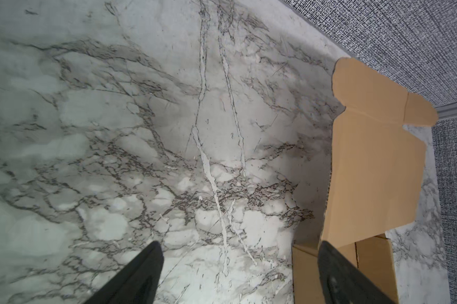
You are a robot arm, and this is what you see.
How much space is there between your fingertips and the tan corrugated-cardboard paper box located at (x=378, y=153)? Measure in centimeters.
Approx. 20.6 cm
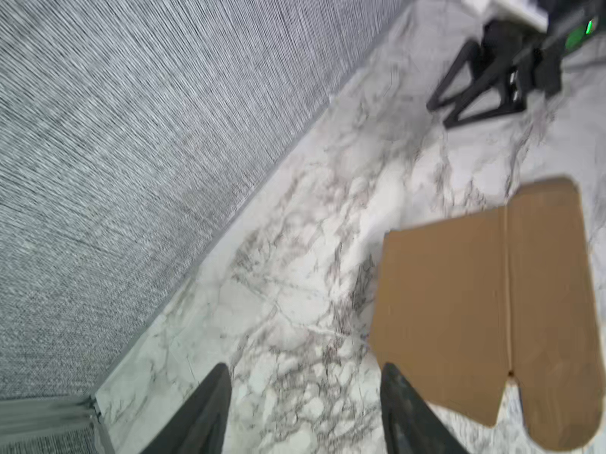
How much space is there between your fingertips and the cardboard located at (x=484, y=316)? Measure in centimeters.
Approx. 20.6 cm
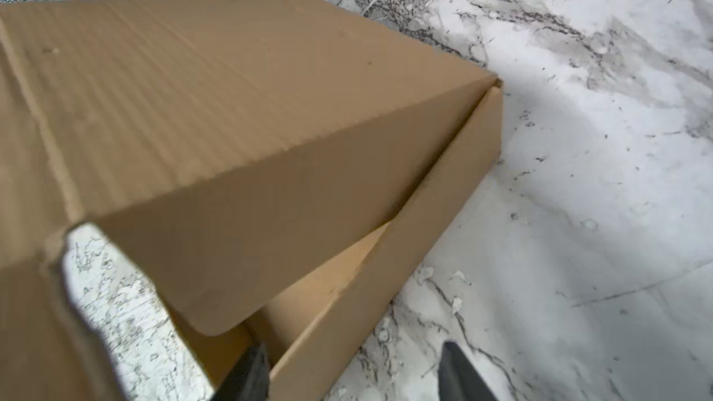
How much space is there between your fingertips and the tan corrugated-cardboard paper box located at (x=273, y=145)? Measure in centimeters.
Approx. 5.6 cm
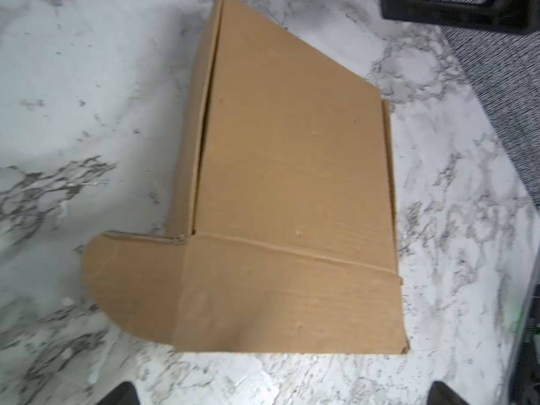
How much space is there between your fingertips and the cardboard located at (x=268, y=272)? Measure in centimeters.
Approx. 6.2 cm
